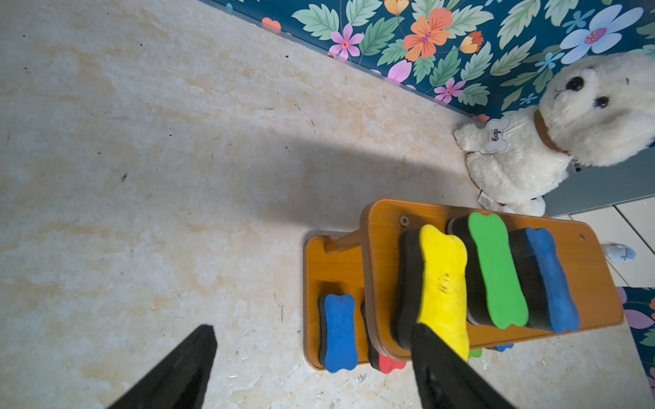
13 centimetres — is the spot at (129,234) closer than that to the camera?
No
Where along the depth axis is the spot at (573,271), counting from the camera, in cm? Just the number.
22.1
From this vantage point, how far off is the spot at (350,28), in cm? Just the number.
39.0
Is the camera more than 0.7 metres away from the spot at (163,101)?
No
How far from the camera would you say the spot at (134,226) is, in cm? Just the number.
22.9
